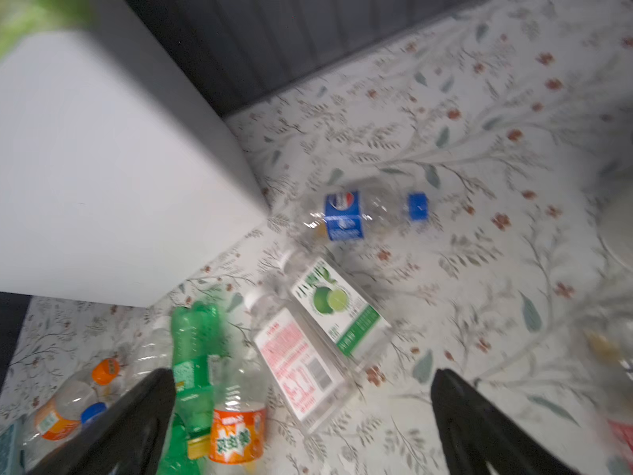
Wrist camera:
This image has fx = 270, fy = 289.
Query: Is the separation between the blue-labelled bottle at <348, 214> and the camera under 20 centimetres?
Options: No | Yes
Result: No
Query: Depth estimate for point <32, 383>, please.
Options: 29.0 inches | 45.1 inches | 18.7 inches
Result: 18.7 inches
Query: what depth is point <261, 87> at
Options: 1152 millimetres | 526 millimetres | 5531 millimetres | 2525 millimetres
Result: 526 millimetres
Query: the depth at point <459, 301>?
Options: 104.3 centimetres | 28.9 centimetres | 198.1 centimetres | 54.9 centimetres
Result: 28.9 centimetres
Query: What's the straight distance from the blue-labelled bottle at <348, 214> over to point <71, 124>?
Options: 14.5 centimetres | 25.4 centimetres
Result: 25.4 centimetres
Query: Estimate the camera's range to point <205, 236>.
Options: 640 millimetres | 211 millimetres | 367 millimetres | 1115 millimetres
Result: 367 millimetres
